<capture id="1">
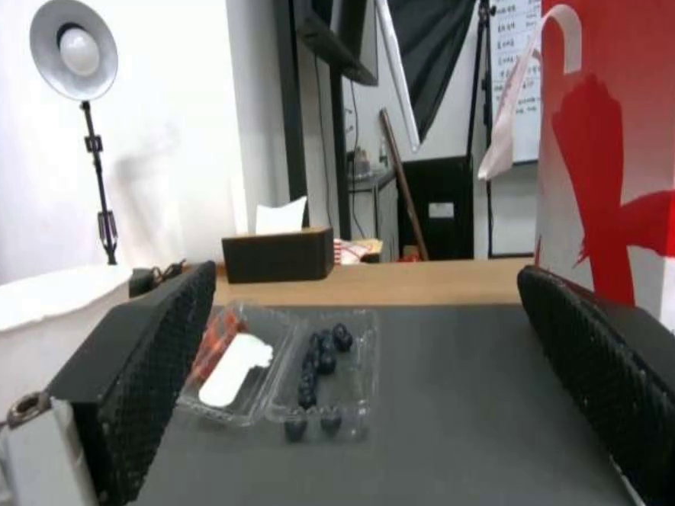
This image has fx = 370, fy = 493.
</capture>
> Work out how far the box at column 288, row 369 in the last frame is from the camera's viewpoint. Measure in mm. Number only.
450
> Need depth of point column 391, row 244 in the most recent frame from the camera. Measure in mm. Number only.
2762
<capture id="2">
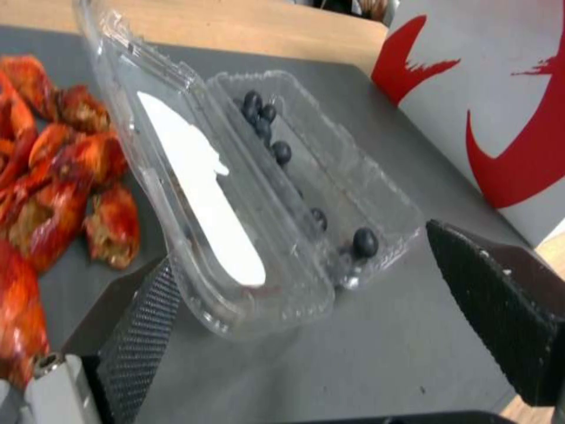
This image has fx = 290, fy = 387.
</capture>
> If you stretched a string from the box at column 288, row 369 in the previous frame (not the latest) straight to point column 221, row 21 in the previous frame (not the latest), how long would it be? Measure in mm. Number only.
667
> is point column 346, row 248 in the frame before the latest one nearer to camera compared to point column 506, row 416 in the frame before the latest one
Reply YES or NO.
NO.
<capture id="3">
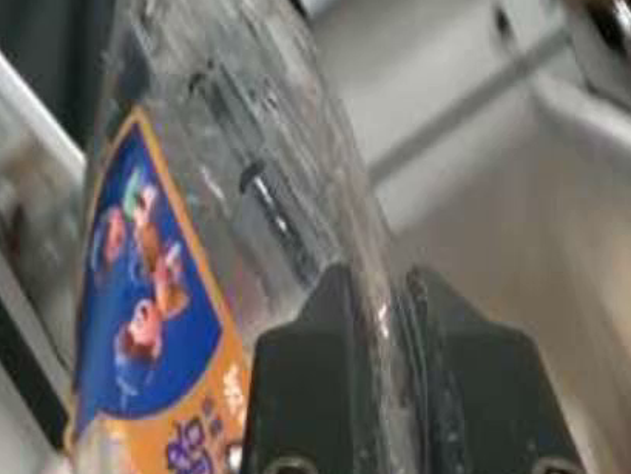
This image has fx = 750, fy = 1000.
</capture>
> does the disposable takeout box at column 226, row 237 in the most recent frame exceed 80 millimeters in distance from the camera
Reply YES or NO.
YES.
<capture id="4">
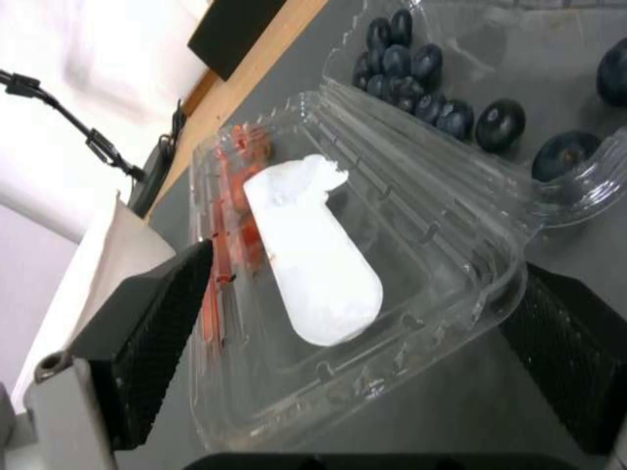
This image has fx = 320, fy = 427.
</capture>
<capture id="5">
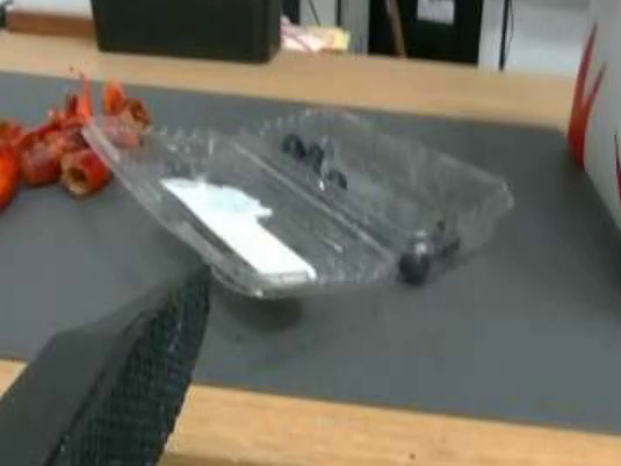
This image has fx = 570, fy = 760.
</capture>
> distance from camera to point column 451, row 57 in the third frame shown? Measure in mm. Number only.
2705
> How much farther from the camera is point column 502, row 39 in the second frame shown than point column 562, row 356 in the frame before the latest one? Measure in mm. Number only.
219
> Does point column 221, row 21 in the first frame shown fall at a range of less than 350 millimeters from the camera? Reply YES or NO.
NO.
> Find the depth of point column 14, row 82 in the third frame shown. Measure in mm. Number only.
1054
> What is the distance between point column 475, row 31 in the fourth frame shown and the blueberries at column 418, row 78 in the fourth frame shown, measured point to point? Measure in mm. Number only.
38
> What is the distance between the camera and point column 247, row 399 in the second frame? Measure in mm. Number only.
136
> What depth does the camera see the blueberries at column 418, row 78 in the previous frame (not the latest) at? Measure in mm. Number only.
201
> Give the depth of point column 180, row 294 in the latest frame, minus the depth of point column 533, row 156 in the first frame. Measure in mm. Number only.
-2235
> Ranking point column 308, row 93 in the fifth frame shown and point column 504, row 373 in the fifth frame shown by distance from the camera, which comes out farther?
point column 308, row 93 in the fifth frame shown
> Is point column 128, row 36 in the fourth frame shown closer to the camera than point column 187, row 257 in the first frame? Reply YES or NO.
YES.
